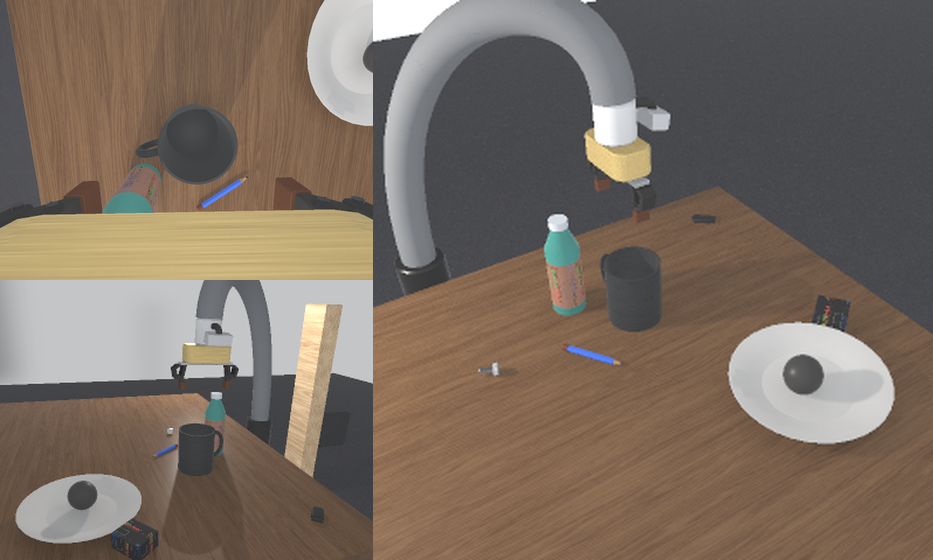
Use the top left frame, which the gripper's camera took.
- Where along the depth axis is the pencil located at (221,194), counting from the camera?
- 333mm
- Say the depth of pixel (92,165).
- 326mm
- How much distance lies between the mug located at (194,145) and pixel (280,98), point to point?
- 160mm
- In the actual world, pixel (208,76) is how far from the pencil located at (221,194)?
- 198mm
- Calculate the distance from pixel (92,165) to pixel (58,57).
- 176mm
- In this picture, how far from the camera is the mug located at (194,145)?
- 320mm
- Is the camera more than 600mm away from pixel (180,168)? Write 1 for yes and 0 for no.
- 0
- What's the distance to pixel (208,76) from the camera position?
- 302mm
